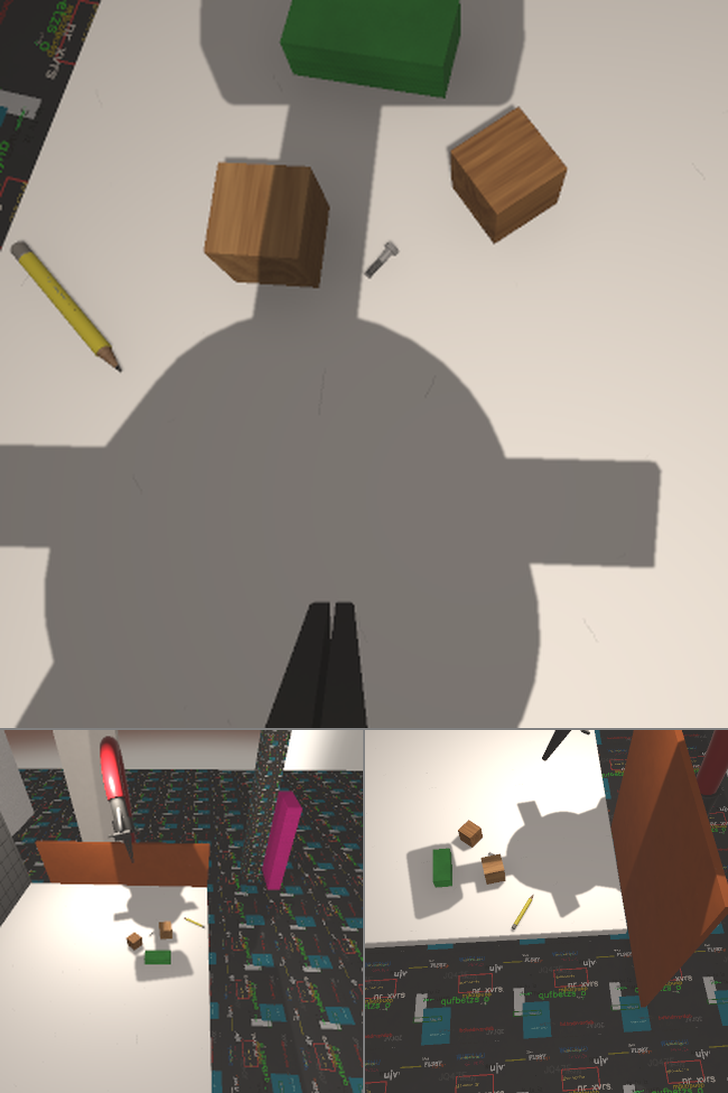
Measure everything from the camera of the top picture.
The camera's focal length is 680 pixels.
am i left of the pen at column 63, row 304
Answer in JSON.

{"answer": false}

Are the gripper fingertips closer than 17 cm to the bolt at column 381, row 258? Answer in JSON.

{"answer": false}

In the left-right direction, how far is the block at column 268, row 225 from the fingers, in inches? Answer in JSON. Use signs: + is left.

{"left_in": 2.2}

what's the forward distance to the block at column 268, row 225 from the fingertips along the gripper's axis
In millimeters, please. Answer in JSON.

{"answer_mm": 262}

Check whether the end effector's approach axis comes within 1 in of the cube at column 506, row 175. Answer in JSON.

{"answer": false}

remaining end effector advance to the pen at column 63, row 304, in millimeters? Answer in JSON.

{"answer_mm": 289}

